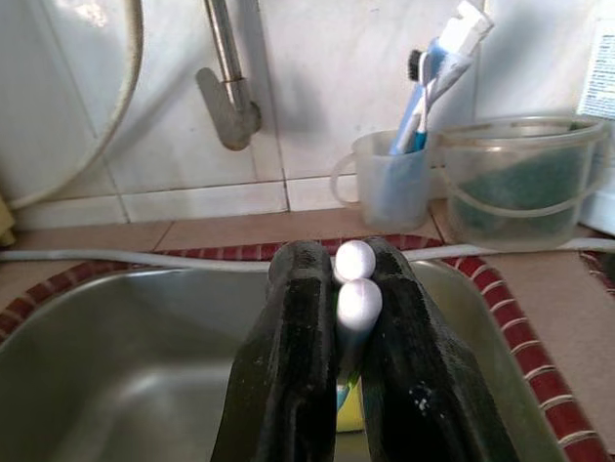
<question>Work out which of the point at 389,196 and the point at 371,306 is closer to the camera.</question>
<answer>The point at 371,306</answer>
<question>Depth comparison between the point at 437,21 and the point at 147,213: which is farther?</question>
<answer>The point at 147,213</answer>
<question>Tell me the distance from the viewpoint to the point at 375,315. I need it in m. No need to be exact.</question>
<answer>Approx. 0.07 metres</answer>
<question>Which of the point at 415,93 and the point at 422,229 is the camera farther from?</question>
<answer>The point at 422,229</answer>
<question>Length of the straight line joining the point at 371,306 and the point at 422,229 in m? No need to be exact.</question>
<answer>Approx. 0.30 metres</answer>
